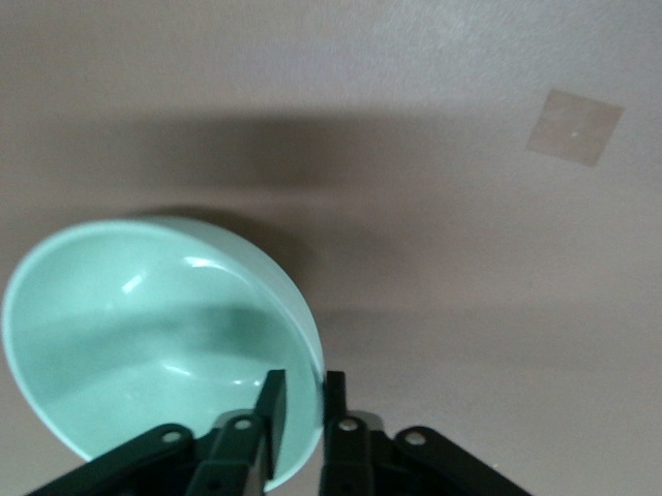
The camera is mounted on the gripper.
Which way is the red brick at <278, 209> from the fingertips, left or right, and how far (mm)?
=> not in the image
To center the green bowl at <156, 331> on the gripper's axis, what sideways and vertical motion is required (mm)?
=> left: 78; up: 14
